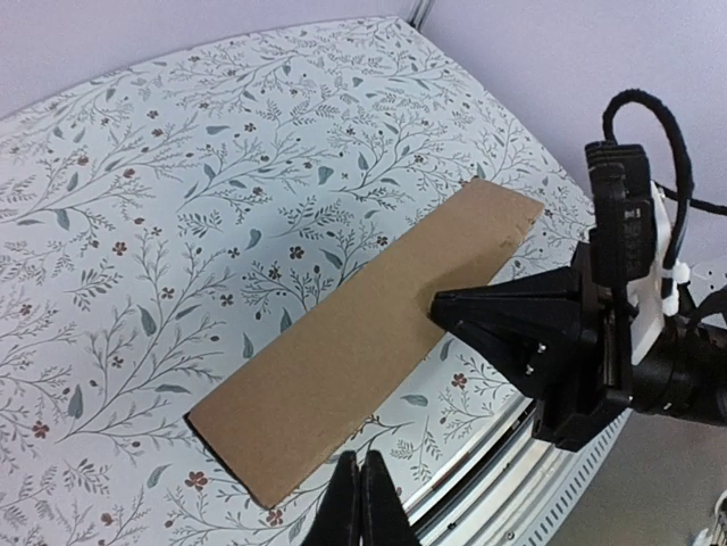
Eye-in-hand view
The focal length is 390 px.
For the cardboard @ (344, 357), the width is 59mm.
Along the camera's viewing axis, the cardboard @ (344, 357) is 190mm out.
